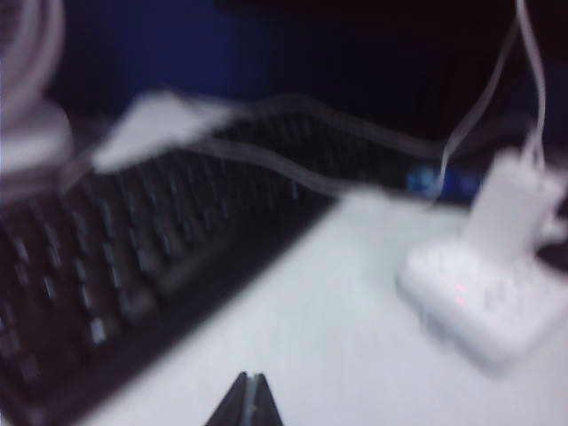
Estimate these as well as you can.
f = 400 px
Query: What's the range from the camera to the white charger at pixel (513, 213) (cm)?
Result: ~28.0 centimetres
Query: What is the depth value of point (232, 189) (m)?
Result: ~0.311 metres
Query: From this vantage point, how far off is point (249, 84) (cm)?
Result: ~54.9 centimetres
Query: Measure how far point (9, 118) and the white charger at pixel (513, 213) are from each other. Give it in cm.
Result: ~45.2 centimetres
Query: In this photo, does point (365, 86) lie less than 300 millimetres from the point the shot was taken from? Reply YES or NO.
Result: NO
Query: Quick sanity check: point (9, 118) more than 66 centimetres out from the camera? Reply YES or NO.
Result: NO
